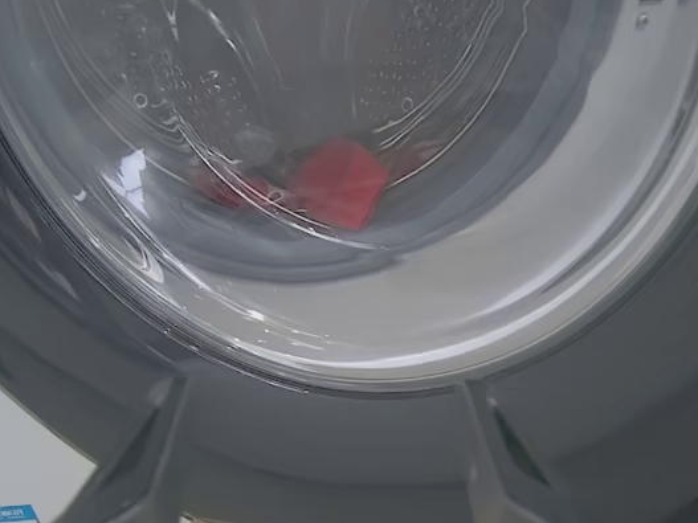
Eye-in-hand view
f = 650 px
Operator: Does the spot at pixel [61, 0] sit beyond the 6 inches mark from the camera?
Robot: Yes.
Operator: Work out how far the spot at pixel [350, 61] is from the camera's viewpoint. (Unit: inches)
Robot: 15.1
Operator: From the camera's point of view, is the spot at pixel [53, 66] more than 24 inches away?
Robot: No.
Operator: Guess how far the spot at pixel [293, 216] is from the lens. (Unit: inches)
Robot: 16.0
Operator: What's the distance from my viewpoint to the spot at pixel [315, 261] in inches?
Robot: 15.5
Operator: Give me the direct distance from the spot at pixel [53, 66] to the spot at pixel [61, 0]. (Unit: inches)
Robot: 1.2
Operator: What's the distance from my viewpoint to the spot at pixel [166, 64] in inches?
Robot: 14.4
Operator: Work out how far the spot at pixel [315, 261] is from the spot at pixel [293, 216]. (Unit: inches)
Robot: 1.3
